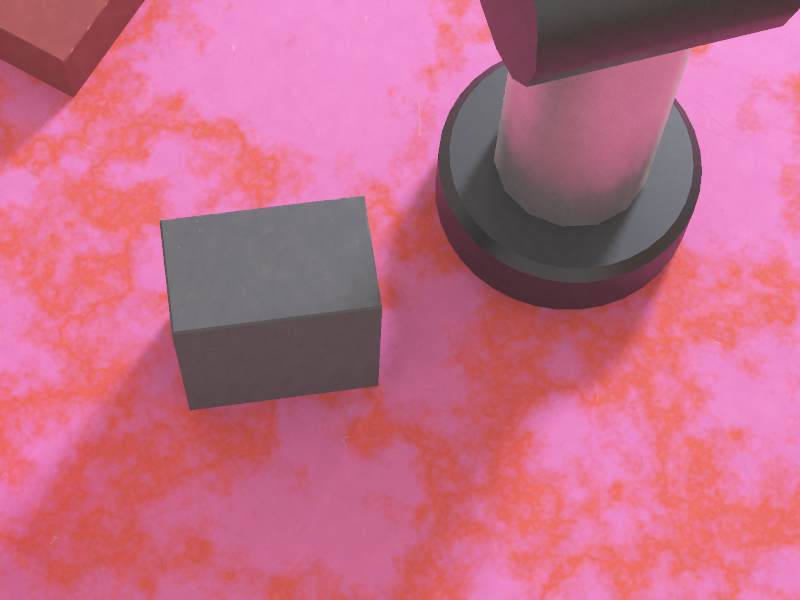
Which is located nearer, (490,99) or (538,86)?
(538,86)

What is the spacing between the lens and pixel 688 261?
0.72 m

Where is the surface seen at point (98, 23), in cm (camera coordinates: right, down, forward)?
(-12.0, -11.0, 72.9)

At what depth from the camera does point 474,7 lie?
765 mm

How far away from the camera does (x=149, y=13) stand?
2.492 feet

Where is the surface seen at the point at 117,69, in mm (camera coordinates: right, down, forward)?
(-115, -94, 749)

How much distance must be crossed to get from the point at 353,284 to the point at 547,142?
83 millimetres

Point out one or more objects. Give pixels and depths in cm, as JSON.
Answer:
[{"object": "box", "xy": [273, 301], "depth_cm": 62.5}]

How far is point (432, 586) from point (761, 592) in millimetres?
121

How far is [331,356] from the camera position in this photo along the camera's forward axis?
0.66 m

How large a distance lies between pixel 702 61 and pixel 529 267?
0.14 meters

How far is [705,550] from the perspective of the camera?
67.9 cm

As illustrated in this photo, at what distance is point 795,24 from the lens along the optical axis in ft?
2.51

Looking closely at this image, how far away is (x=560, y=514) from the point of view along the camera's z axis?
682 mm

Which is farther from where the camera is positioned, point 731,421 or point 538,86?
point 731,421

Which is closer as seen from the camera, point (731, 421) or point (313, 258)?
point (313, 258)

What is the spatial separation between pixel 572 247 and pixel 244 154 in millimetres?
142

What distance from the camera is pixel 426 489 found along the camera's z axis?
2.246 feet
